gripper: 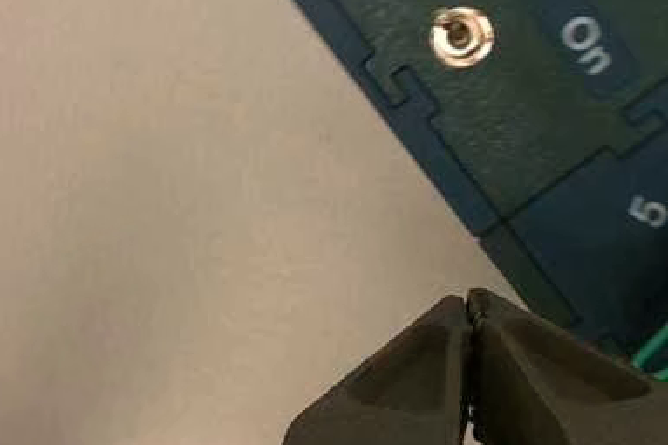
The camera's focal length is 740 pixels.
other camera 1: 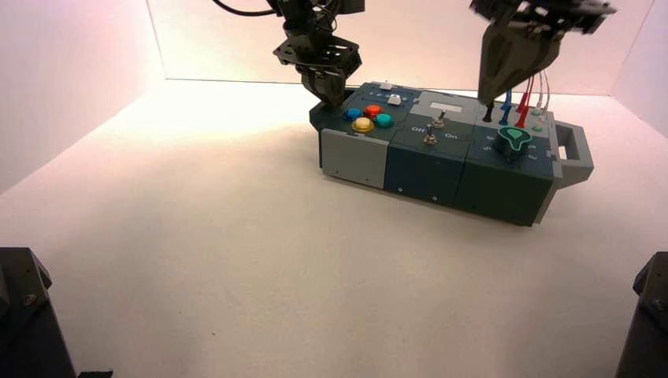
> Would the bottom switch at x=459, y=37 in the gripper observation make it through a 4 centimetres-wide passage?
yes
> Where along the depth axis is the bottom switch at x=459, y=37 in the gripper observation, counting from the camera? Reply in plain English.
From where the picture was taken, the bottom switch at x=459, y=37 in the gripper observation is about 21.2 centimetres away.
